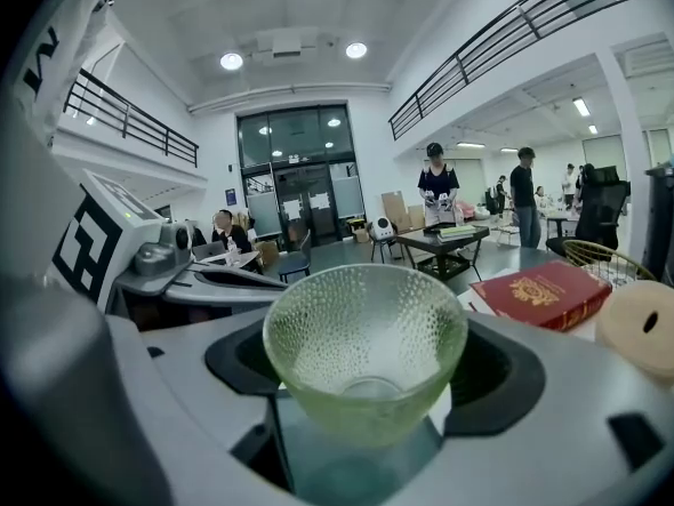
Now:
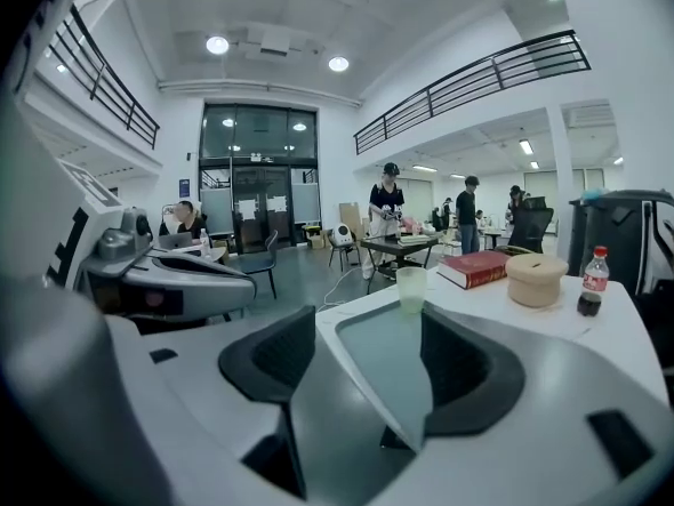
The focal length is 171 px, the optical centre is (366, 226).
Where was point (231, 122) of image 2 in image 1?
[266, 130]
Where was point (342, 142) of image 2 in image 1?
[377, 129]
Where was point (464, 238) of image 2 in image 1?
[522, 222]
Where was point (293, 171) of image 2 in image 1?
[334, 167]
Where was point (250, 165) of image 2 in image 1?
[290, 167]
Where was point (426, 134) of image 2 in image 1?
[464, 105]
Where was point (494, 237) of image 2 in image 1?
[558, 221]
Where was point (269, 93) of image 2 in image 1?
[295, 94]
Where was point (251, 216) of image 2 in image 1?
[297, 215]
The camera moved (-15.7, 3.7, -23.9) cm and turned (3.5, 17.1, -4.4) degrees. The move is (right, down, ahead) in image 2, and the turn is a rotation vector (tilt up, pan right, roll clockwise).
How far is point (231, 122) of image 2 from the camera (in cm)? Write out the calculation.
Match in image 1: (266, 130)
Lens distortion: too large to triangulate
Depth by eye ≈ 386.2 cm
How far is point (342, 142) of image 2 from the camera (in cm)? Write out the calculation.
Match in image 1: (377, 129)
Lens distortion: too large to triangulate
Depth by eye ≈ 552.0 cm
